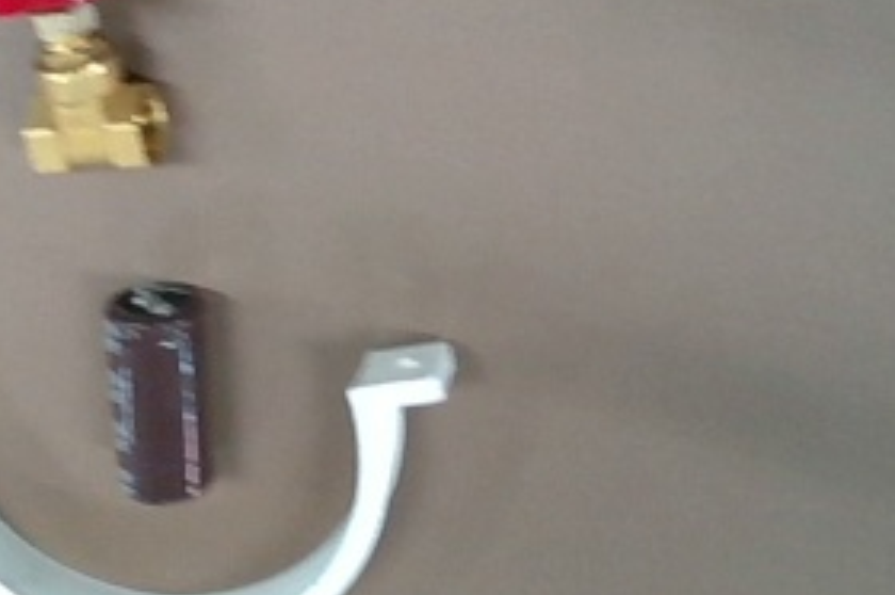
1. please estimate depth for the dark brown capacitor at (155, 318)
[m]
roughly 0.364 m
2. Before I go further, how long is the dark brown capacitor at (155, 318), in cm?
roughly 6.7 cm
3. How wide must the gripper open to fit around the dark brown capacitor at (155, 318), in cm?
roughly 2.8 cm
